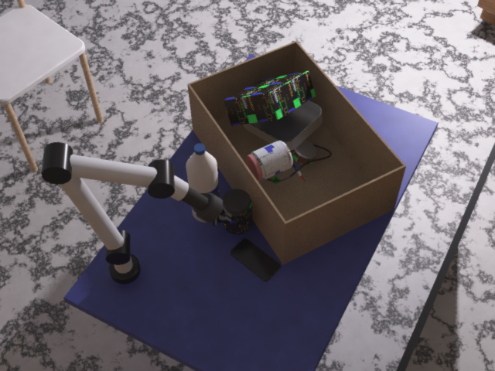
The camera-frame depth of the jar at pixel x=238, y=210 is 203 centimeters.
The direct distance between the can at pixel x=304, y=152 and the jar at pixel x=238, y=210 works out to 35 centimeters.
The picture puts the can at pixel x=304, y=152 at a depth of 224 centimeters.
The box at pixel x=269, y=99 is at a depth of 209 centimeters.
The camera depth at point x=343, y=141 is 229 centimeters.
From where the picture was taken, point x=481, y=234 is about 285 centimeters away.
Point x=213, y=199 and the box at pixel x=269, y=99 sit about 42 centimeters from each other.
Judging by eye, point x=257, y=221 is 213 centimeters from the camera.
